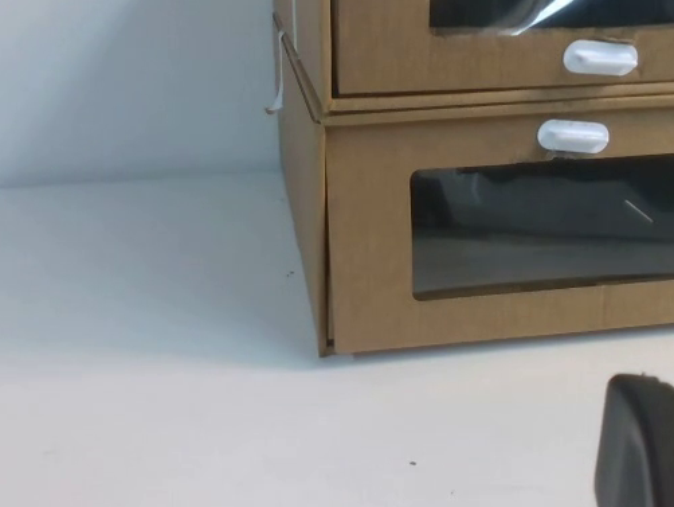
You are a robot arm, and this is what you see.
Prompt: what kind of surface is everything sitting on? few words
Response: A plain, pale flat surface

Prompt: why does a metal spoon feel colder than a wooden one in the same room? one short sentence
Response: Metal conducts heat away from your hand faster than wood does.

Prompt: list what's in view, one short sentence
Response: Two stacked cardboard units with dark windows and handles, a pale wall and surface, and a dark object at the lower right edge.

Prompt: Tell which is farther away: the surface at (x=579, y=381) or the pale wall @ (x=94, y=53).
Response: pale wall @ (x=94, y=53)

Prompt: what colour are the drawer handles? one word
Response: White

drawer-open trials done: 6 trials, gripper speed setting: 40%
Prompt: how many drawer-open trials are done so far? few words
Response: 6 trials

